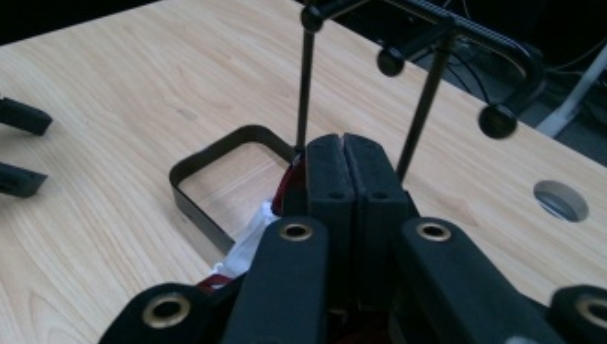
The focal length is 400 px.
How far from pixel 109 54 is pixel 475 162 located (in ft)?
1.384

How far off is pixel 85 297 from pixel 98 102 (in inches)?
8.41

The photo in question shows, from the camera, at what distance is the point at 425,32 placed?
169 millimetres

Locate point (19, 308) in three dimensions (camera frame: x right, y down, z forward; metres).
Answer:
(-0.184, 0.088, 0.263)

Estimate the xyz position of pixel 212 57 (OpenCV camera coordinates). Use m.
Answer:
(-0.109, -0.137, 0.474)

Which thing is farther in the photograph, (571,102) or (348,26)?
(348,26)

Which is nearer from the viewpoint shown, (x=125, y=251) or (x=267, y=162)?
(x=125, y=251)

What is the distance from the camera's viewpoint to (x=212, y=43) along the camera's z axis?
19.57 inches

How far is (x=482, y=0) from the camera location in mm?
1721

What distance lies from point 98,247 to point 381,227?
0.911 feet

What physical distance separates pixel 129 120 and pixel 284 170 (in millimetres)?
167

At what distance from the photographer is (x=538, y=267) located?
1.044ft

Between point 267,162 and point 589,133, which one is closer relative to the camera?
point 267,162

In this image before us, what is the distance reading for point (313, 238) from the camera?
71 millimetres

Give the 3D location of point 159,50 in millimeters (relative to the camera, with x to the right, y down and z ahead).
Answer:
(-174, -146, 476)

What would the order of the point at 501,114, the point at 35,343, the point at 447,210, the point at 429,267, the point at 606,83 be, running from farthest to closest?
the point at 606,83
the point at 447,210
the point at 35,343
the point at 501,114
the point at 429,267

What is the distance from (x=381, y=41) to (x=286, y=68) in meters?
1.348

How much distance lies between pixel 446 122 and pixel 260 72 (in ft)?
0.713

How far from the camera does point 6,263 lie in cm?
28.2

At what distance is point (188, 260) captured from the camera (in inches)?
11.74

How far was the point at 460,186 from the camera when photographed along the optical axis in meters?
0.369

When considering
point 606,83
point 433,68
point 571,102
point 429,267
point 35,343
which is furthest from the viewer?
point 606,83

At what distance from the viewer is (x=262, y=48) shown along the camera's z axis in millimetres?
499
